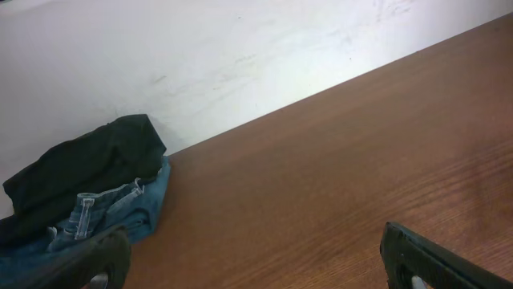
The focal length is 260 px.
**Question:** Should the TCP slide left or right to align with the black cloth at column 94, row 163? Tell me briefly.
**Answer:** left

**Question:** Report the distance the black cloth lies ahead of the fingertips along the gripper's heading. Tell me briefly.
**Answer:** The black cloth is 0.304 meters ahead.

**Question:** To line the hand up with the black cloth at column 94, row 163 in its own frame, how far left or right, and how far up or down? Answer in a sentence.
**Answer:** It's 0.273 meters to the left and 0.146 meters down in the gripper's frame.

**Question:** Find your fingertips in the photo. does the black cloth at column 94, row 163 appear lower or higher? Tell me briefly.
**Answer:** In the photo, the black cloth at column 94, row 163 appears higher than the fingertips.

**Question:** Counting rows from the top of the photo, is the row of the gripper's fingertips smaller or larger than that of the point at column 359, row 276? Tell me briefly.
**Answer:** The row number is smaller for the gripper's fingertips.

